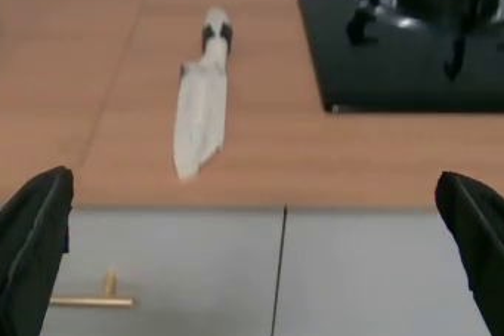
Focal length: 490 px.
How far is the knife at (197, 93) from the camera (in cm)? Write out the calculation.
Real span ≈ 4.5 cm
Edge pixels: (177, 92), (226, 96)
Apparent span = sqrt((226 - 177)^2 + (96 - 92)^2) = 49 px
Distance from the camera = focal length * real span / apparent span = 490 * 4.5 / 49 = 45.0 cm
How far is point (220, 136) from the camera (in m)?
0.391
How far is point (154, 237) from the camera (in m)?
0.419
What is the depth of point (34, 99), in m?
0.442
